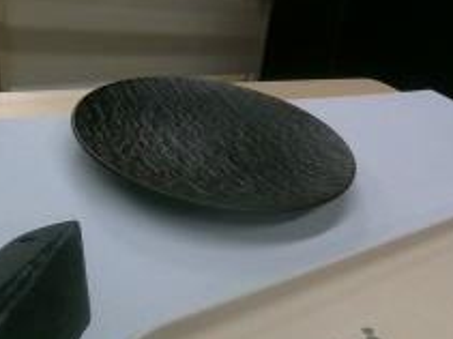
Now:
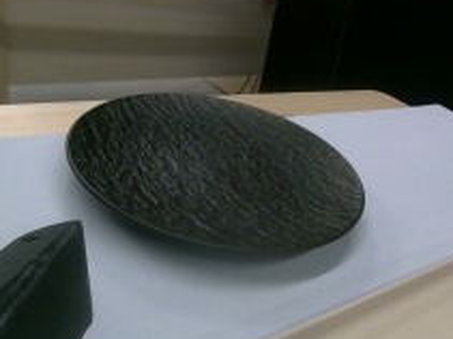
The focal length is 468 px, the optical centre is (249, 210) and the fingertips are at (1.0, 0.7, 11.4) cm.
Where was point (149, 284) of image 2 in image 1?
[151, 242]
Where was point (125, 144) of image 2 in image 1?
[127, 122]
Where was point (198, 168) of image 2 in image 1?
[197, 143]
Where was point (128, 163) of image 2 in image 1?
[130, 138]
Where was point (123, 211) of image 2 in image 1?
[127, 175]
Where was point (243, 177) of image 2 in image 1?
[240, 151]
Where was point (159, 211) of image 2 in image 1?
[161, 178]
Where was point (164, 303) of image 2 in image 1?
[165, 258]
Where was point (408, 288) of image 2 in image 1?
[397, 245]
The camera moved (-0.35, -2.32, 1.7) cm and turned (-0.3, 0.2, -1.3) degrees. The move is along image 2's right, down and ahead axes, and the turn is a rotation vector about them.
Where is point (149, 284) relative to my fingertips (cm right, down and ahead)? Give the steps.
Same point in image 1: (151, 242)
Lens distortion: small
Without the rotation = (151, 242) rotated by (0.3, -0.2, 1.3) degrees = (149, 237)
Shift in y = 237 − 284 = -47 px
Pixels from centre = 237 − 210 = 27 px
Depth = (focal length × move down − pixels from centre × move ahead) ÷ shift = (468 × (-2.32) − 27 × 1.7) ÷ (-47) = (-1085.76 − 45.9) ÷ (-47) = -1131.66 ÷ (-47) = 24.1 cm
Right of the camera = (x − centre x) × depth ÷ focal length = (149 − 249) × 24.1 ÷ 468 = -5.1 cm
Down from the camera = (y − centre y) × depth ÷ focal length = (284 − 210) × 24.1 ÷ 468 = 3.8 cm
Offset = (right, down, depth) − fingertips = (-5.1, 3.8, 24.1) − (1.0, 0.7, 11.4) = (-6.1, 3.1, 12.7) cm
Between the fingers? no
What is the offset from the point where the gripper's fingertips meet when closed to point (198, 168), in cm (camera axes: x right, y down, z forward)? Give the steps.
Same point in image 1: (197, 143)
Lens distortion: small
Without the rotation = (197, 143) rotated by (0.3, -0.2, 1.3) degrees = (197, 139)
Shift in y = 139 − 168 = -29 px
Pixels from centre = 139 − 210 = -71 px
Depth = (focal length × move down − pixels from centre × move ahead) ÷ shift = (468 × (-2.32) − (-71) × 1.7) ÷ (-29) = (-1085.76 − (-120.7)) ÷ (-29) = -965.06 ÷ (-29) = 33.3 cm
Right of the camera = (x − centre x) × depth ÷ focal length = (198 − 249) × 33.3 ÷ 468 = -3.6 cm
Down from the camera = (y − centre y) × depth ÷ focal length = (168 − 210) × 33.3 ÷ 468 = -3.0 cm
Offset = (right, down, depth) − fingertips = (-3.6, -3.0, 33.3) − (1.0, 0.7, 11.4) = (-4.6, -3.7, 21.9) cm
Between the fingers? no
